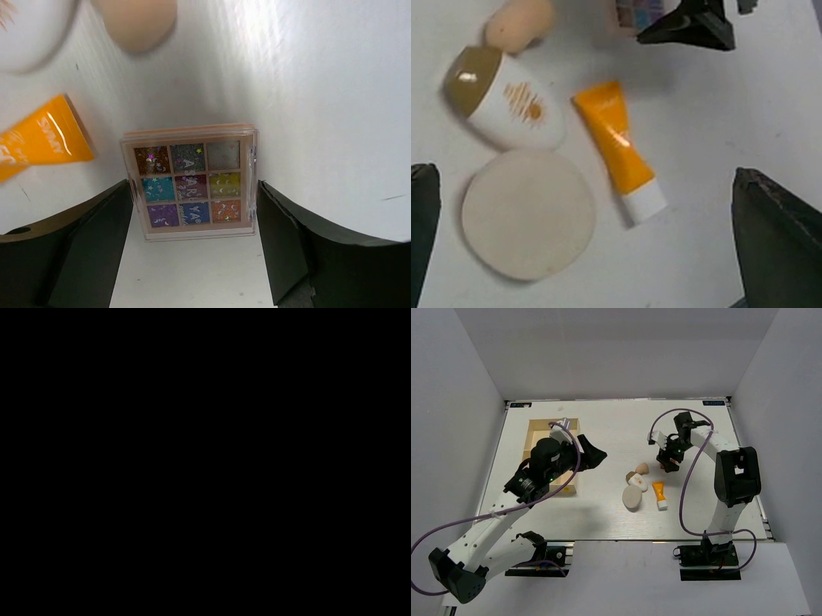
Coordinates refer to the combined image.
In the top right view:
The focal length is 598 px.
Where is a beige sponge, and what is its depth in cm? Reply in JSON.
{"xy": [517, 20], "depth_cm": 42.4}
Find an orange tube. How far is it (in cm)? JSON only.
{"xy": [619, 149], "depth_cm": 47.4}
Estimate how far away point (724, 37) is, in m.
0.436
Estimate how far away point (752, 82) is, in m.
0.637
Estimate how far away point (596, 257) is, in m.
0.470
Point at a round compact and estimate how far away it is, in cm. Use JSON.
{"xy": [528, 214], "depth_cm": 39.2}
